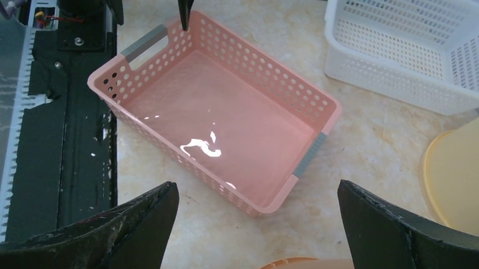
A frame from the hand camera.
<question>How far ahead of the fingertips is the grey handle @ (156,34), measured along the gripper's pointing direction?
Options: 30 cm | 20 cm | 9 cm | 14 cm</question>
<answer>30 cm</answer>
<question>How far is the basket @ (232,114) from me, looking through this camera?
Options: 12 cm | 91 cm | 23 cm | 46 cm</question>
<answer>46 cm</answer>
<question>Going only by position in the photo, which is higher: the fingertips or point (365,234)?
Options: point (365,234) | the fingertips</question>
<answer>the fingertips</answer>
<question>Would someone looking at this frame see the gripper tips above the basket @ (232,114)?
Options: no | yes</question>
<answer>no</answer>
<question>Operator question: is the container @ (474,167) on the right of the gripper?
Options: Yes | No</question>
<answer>Yes</answer>
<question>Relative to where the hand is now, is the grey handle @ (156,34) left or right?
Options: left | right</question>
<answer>left</answer>
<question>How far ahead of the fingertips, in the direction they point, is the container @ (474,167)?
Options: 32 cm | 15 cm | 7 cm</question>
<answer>15 cm</answer>
